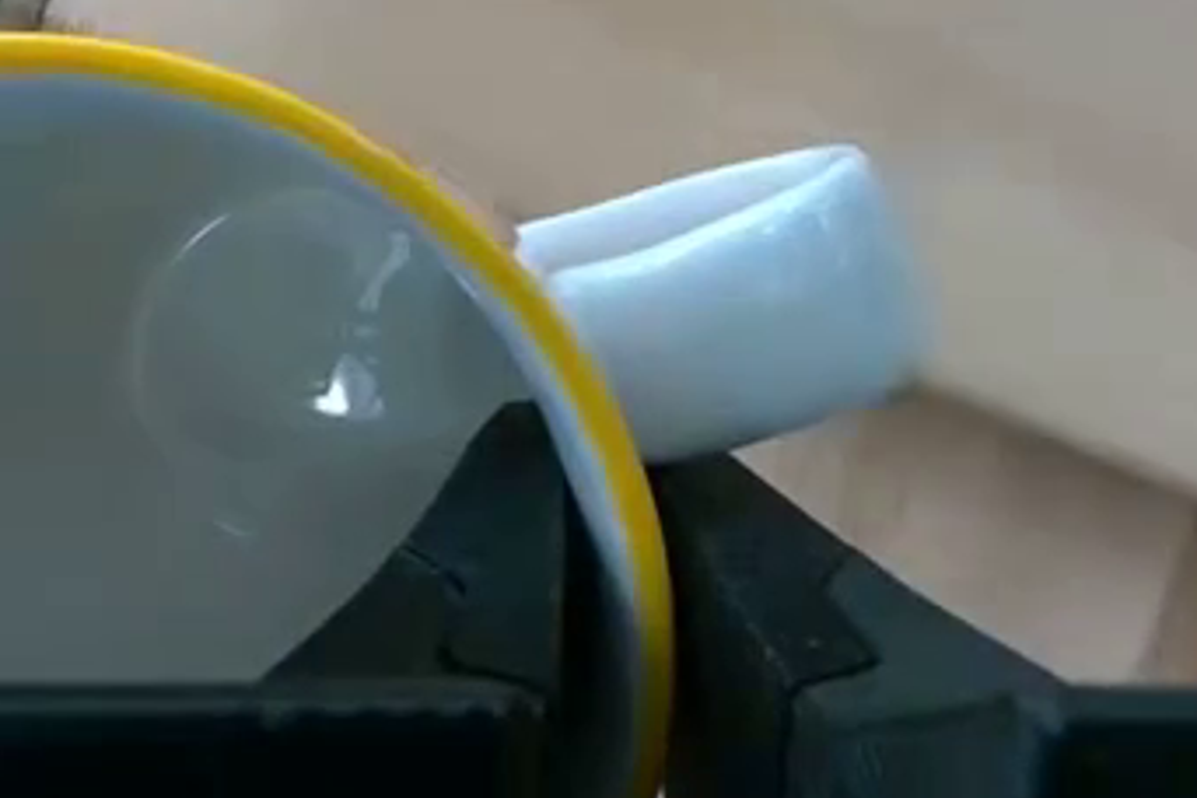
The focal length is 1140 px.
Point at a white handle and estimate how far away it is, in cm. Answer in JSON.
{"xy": [729, 285], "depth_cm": 9.4}
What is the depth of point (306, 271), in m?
0.12
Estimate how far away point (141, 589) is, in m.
0.12
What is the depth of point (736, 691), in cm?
6.7
